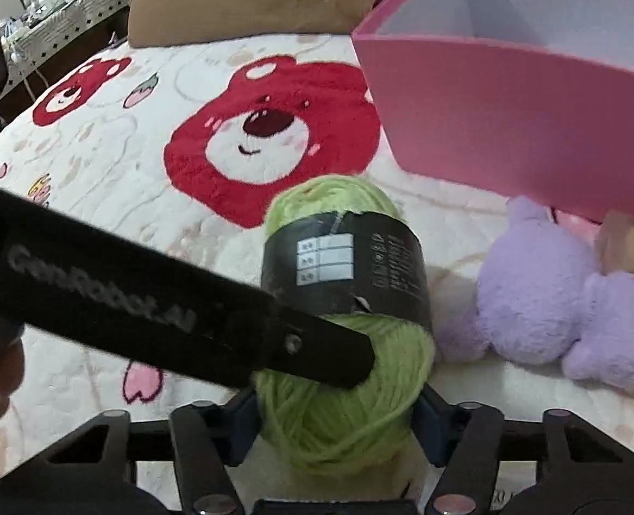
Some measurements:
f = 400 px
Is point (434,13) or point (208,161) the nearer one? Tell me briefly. Point (434,13), by the look of it.
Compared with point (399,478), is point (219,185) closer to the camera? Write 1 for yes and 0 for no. 0
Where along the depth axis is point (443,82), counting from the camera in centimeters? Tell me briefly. Roughly 21.5cm from the viewpoint.
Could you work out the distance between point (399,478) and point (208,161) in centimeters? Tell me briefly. 31.8cm
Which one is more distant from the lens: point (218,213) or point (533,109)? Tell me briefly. Looks like point (218,213).
